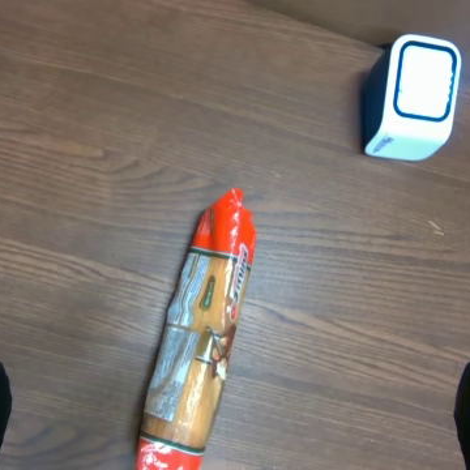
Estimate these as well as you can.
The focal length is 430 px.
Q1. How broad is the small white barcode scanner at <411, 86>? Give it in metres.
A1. 0.104

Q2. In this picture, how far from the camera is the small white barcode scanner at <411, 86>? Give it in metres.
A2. 0.476

